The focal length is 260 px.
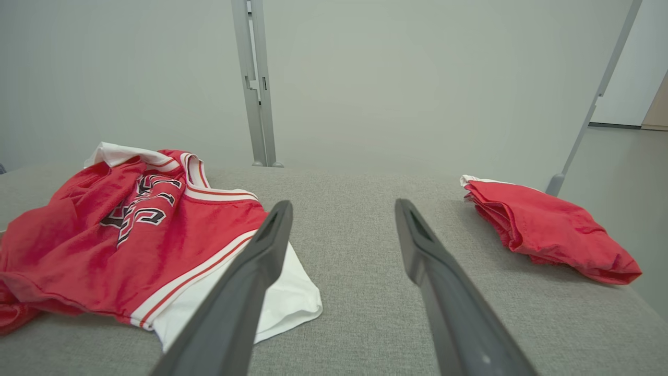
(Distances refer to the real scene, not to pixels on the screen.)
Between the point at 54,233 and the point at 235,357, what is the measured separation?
0.317 m

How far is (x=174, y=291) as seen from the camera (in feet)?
0.740

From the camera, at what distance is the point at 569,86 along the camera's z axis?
710 millimetres

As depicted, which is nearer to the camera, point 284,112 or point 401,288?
point 401,288

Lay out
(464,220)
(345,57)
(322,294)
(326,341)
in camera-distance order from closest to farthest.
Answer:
(326,341)
(322,294)
(464,220)
(345,57)

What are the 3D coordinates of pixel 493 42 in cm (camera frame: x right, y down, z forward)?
(42.6, -38.8, 66.8)

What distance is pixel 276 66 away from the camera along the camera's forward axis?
28.47 inches

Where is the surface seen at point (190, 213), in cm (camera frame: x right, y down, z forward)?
(-17.0, 3.1, 30.6)

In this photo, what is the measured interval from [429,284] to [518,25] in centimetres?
85.9

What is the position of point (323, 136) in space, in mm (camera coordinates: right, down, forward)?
(-31, -163, 814)

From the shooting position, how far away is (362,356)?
199 millimetres

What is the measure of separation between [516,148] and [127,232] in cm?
97.6

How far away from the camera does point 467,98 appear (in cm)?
73.9

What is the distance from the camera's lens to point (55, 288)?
196mm

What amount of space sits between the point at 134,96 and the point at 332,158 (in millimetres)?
647

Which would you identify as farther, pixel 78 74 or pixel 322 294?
pixel 78 74

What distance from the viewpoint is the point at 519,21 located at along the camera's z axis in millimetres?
641

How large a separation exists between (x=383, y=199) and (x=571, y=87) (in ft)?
2.457

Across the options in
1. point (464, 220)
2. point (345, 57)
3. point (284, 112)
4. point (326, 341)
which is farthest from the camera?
point (284, 112)

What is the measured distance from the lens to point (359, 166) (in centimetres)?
85.6

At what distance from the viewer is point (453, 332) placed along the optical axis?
60mm

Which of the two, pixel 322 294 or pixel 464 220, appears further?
pixel 464 220

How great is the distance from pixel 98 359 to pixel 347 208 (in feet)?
0.949
